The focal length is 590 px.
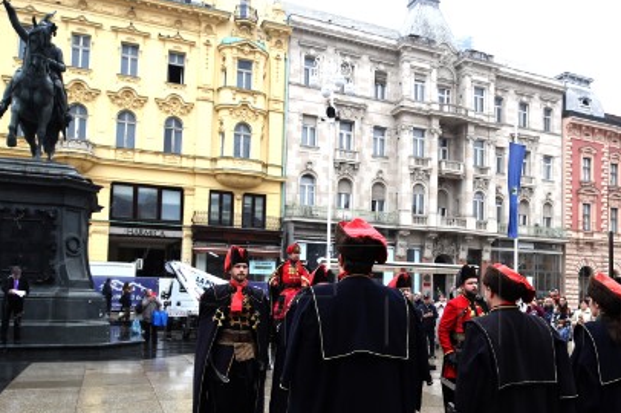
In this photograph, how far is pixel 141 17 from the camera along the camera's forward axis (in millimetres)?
36223

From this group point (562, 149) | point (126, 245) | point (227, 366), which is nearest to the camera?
point (227, 366)

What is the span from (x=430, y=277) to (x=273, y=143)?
511 inches

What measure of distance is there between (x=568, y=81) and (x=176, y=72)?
31779mm

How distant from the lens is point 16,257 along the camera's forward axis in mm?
13137

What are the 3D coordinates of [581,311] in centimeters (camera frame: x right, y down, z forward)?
(781, 299, 1608)

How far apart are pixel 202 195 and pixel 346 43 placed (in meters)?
13.9

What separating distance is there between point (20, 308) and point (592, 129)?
147ft

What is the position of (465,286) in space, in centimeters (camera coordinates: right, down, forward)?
(198, 102, 729)

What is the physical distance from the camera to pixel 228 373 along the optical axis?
554 centimetres

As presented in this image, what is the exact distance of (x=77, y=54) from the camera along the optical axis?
34791 millimetres

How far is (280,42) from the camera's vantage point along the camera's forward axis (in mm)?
38326

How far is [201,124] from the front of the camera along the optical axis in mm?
36111

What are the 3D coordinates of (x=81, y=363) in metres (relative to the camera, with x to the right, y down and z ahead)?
(-4.36, 3.06, 11.78)

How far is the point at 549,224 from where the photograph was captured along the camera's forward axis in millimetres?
43944

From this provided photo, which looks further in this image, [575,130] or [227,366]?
[575,130]

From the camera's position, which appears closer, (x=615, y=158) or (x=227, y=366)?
(x=227, y=366)

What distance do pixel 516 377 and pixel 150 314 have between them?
13.3 metres

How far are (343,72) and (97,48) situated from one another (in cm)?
1453

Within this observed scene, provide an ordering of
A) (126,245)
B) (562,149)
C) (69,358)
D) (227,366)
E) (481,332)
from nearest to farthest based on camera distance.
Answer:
(481,332) < (227,366) < (69,358) < (126,245) < (562,149)

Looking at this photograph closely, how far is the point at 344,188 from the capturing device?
38.5 metres

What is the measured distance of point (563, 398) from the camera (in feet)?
10.2

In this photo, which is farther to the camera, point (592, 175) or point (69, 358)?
point (592, 175)
